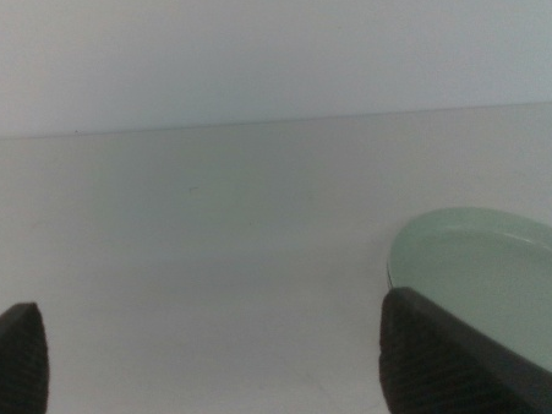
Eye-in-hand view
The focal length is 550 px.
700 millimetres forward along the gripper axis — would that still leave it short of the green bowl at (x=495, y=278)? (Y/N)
N
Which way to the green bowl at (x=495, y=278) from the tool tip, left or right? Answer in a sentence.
Compared with the jaws, the green bowl at (x=495, y=278) is off to the right.
